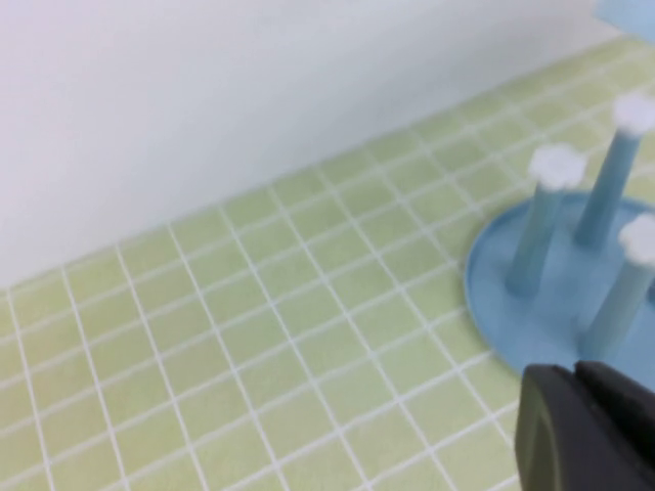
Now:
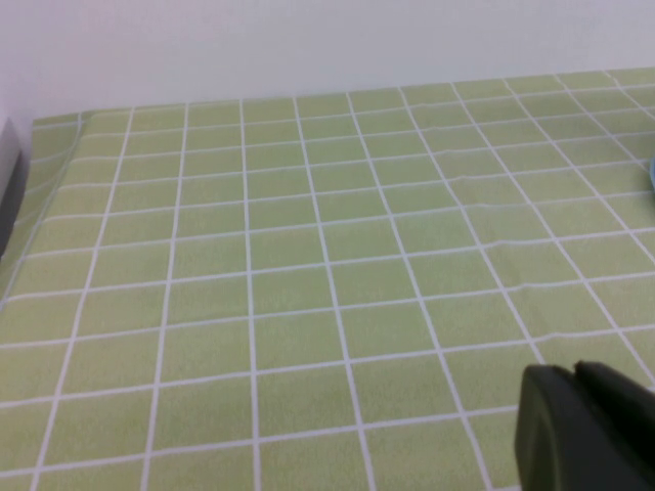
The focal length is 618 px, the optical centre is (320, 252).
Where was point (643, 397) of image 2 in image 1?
on the gripper
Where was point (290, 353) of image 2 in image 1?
out of view
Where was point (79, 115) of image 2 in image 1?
out of view
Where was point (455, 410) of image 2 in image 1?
out of view
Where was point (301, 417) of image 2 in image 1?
out of view
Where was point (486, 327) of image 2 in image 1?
out of view
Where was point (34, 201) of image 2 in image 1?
out of view
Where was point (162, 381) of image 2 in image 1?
out of view
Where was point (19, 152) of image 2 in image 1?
out of view
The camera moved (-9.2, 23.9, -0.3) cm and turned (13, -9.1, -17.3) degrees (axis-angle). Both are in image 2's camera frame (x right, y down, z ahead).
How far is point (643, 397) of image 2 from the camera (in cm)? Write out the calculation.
Match in image 1: it moves with the camera, so can't triangulate
Depth: about 9.7 cm
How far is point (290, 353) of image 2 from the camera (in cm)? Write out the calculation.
Match in image 1: out of view, so can't triangulate
Depth: about 30.2 cm
